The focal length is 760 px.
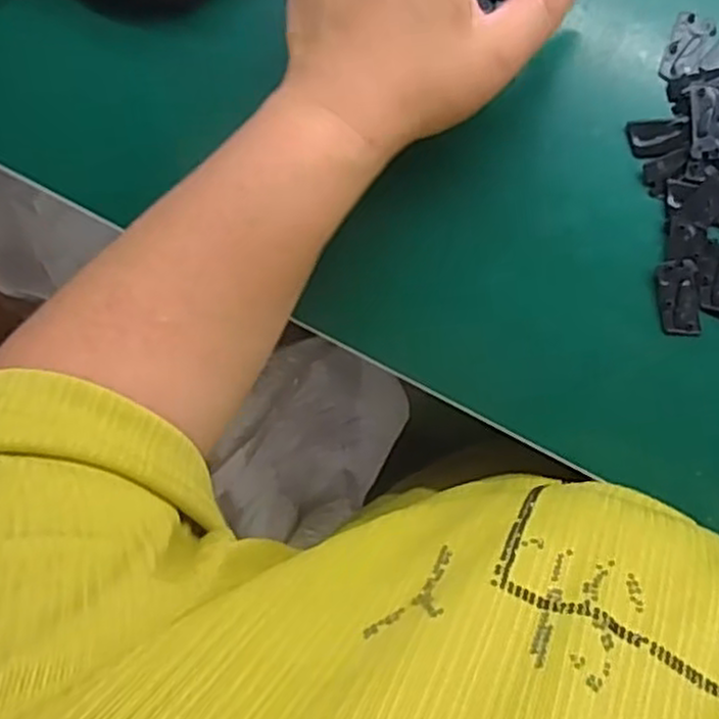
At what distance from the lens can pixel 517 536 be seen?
0.243 meters

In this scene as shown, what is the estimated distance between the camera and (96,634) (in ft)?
0.670

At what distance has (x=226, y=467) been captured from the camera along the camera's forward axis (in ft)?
3.073

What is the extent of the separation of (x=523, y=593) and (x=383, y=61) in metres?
0.201

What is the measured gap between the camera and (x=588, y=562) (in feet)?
0.768

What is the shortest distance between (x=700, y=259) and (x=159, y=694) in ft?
0.899

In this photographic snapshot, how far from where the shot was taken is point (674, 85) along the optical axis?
0.328 meters

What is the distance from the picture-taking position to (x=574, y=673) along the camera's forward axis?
201 millimetres

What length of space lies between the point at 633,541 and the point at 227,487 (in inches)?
29.70

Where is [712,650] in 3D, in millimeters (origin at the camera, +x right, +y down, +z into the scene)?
(107, 87, 221)

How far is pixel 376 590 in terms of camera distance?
23.3 centimetres

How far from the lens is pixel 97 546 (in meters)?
0.244

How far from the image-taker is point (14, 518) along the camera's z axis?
0.821 ft

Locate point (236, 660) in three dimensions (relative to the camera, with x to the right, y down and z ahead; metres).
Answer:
(-0.028, 0.073, 0.199)

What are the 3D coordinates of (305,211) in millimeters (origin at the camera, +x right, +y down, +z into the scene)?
(-19, -60, 303)
